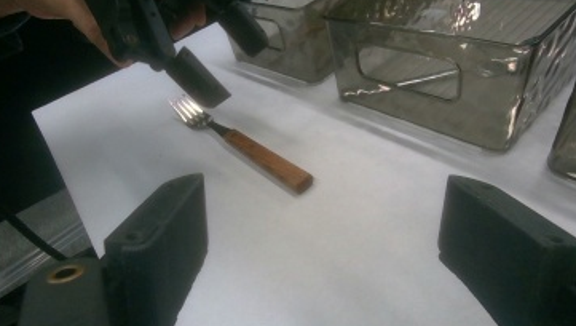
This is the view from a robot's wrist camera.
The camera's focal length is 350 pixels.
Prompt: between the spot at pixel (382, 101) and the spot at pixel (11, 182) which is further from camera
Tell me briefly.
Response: It's the spot at pixel (11, 182).

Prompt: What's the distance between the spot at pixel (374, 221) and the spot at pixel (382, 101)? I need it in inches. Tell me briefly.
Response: Looks like 4.4 inches.

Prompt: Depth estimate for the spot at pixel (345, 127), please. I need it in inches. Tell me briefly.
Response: About 11.4 inches.

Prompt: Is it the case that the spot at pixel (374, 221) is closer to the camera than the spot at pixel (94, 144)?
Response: yes

